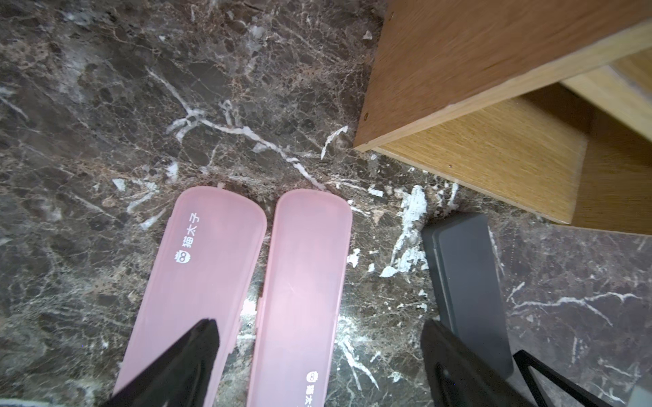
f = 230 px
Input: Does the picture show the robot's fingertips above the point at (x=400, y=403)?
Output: Yes.
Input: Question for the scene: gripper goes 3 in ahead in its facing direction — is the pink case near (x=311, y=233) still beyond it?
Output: Yes.
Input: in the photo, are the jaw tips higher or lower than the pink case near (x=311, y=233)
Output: Lower.
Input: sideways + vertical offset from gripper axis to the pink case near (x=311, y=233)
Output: Left: 0.3 in, then down: 1.1 in.
